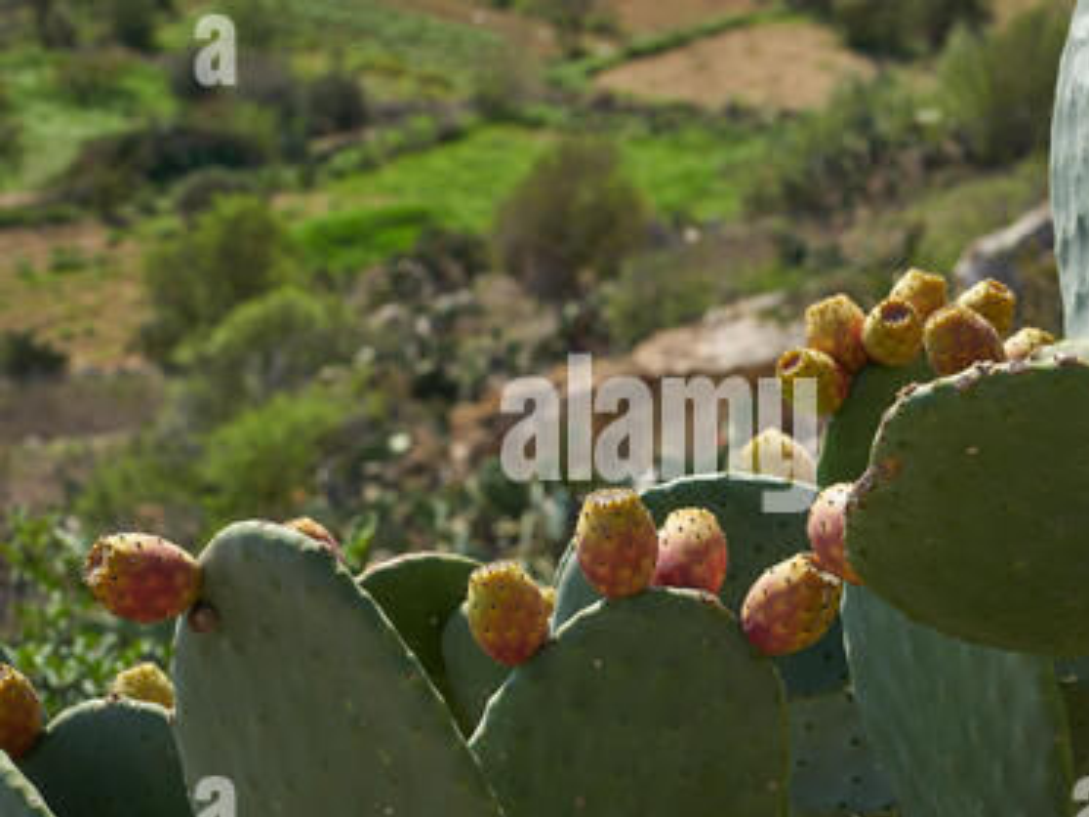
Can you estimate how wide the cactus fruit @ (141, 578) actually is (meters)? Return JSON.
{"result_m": 0.05}
